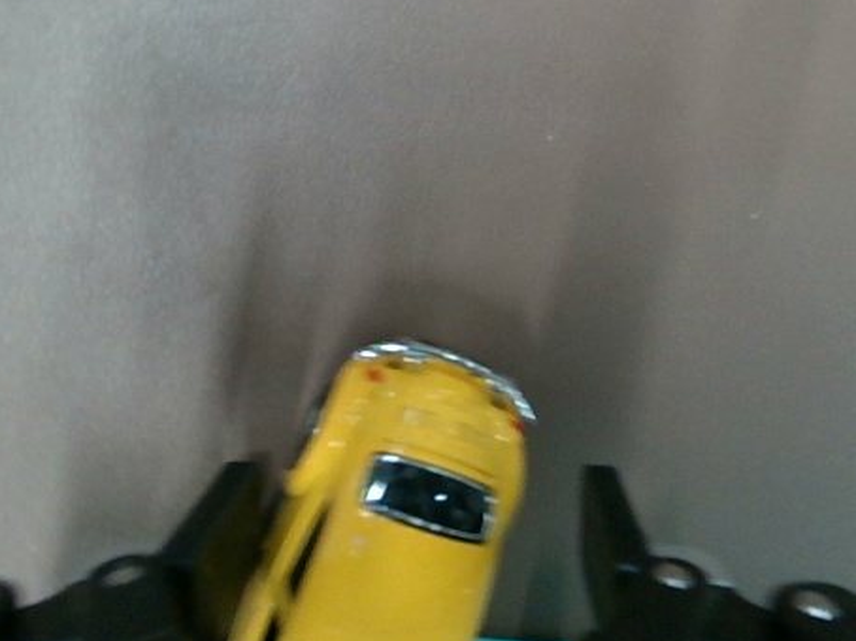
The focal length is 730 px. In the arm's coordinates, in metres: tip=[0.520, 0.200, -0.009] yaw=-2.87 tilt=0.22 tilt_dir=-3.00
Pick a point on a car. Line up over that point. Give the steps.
Car: pixel (402, 485)
Spot straight below the gripper: (423, 495)
Error right in the picture ≈ -0.008 m
Error up in the picture ≈ 0.019 m
Picture right, in the arm's axes = (cos(yaw), sin(yaw)) = (cos(-2.87), sin(-2.87)) = (-0.963, -0.268)
Picture up, in the arm's axes = (-sin(yaw), cos(yaw)) = (0.268, -0.963)
Move = error right × picture right + error up × picture up = -0.008 × (-0.963, -0.268) + 0.019 × (0.268, -0.963) = (0.013, -0.016) m
New position = tip + move = (0.520, 0.200) + (0.013, -0.016) = (0.533, 0.184) m
Distance to move = √(0.013² + (-0.016)²) = 0.021 m
Lined up before moving (within 0.02 m)? 0.021 ≥ 0.02, so no
